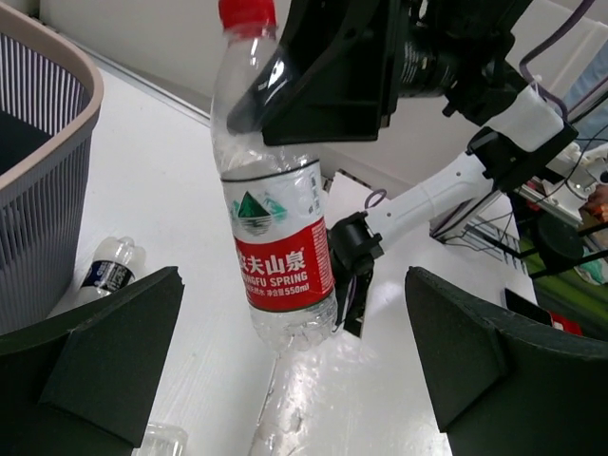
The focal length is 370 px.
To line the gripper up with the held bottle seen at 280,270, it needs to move one centimetre left.
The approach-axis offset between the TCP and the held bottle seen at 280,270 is five centimetres.
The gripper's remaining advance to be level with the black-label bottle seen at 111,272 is seventeen centimetres.
